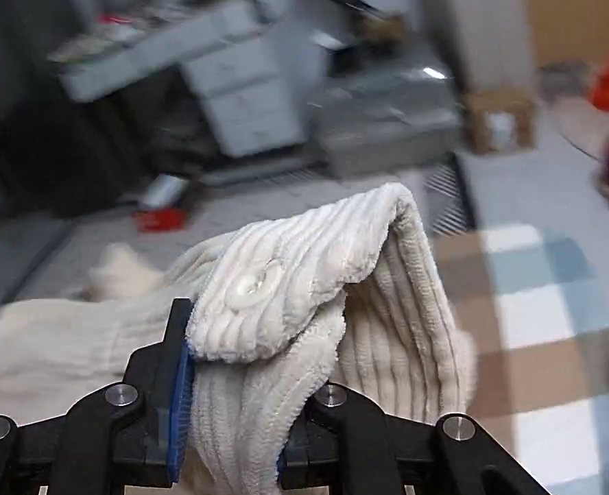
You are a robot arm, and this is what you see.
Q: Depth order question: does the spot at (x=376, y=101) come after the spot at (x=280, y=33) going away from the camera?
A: no
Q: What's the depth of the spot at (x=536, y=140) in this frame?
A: 45.3 in
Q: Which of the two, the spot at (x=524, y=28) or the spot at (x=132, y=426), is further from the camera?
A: the spot at (x=524, y=28)
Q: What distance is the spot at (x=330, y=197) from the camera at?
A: 50.0 in
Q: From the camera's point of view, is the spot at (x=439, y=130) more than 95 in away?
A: no
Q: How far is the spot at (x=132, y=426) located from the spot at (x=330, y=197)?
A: 47.9 in
